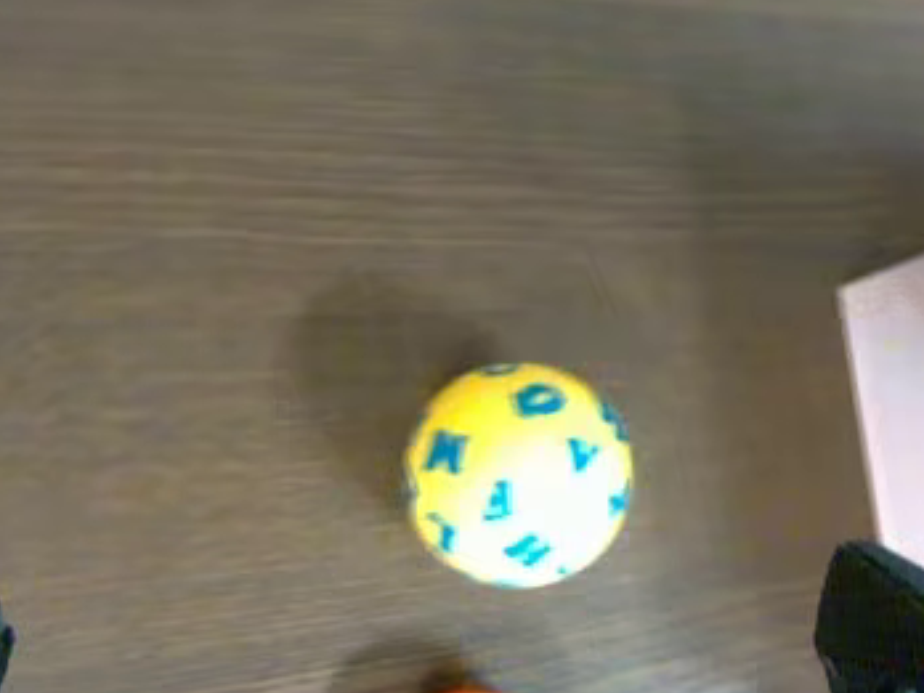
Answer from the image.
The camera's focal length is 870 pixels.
Q: The gripper must shift which way to line up with the yellow ball, left or right? Answer in a sentence.
A: The yellow ball lies to the gripper's right.
Q: How far in front of the tool tip does the yellow ball sit along the gripper's axis, ignoring sideways offset? Answer in a sentence.
A: Measured along the approach axis, the fingertips are short of the yellow ball by 11.4cm.
